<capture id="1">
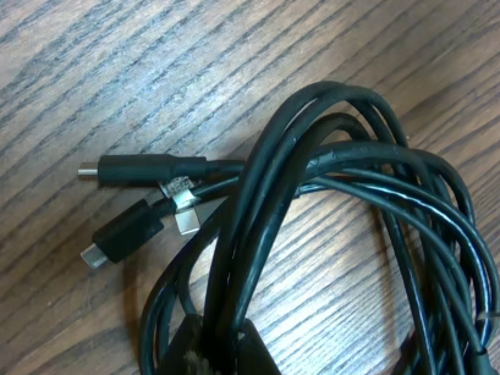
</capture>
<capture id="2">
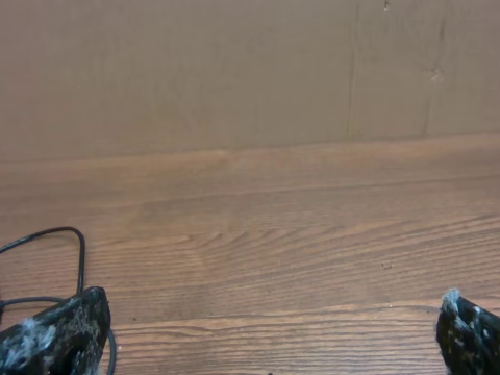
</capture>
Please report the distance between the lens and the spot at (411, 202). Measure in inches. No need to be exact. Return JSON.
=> {"result_in": 17}
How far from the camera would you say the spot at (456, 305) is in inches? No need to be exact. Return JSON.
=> {"result_in": 3}
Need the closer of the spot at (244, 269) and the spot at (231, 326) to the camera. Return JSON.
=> {"result": "spot at (231, 326)"}
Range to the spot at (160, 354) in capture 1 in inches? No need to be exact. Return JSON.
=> {"result_in": 5}
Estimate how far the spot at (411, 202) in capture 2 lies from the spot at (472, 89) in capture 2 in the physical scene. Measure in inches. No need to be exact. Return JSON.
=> {"result_in": 12}
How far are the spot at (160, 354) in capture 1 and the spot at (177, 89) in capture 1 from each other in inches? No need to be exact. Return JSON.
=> {"result_in": 4}
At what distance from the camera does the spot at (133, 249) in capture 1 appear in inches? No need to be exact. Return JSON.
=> {"result_in": 5}
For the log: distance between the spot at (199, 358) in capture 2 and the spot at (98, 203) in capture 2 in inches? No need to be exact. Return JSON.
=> {"result_in": 12}
